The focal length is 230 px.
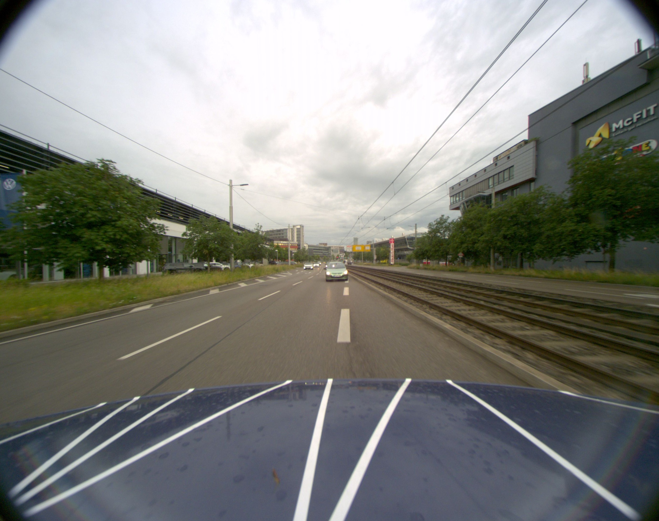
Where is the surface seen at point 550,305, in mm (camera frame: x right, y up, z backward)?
(7859, -1523, -8289)

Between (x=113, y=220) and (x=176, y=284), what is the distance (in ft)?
14.5

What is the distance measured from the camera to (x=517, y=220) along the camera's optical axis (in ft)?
86.3

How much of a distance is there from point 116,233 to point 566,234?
31.2 meters

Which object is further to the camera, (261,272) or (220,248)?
(261,272)

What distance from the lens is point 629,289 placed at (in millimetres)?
13287

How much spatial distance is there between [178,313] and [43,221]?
9095 mm

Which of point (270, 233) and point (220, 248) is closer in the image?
point (220, 248)

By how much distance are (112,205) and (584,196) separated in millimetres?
33086

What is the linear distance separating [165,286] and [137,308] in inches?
153

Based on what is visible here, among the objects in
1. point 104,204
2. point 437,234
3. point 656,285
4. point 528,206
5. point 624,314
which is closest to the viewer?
point 624,314

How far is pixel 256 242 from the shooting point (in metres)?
31.0

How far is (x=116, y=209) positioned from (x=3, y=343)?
9.32m

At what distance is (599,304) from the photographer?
7602 mm

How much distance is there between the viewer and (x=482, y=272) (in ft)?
93.7

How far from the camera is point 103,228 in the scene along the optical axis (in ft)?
39.7

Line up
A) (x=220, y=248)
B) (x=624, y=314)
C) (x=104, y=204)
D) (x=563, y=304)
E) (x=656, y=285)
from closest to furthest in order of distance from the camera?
(x=624, y=314) < (x=563, y=304) < (x=104, y=204) < (x=656, y=285) < (x=220, y=248)

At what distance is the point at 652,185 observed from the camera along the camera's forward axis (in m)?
16.9

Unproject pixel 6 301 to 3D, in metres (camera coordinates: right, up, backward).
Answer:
(-10.74, -1.28, -7.67)

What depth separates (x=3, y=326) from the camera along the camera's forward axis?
592cm

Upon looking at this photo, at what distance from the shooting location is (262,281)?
67.0ft

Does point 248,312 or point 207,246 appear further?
point 207,246

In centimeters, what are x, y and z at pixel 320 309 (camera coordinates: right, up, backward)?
(-36, -161, -809)
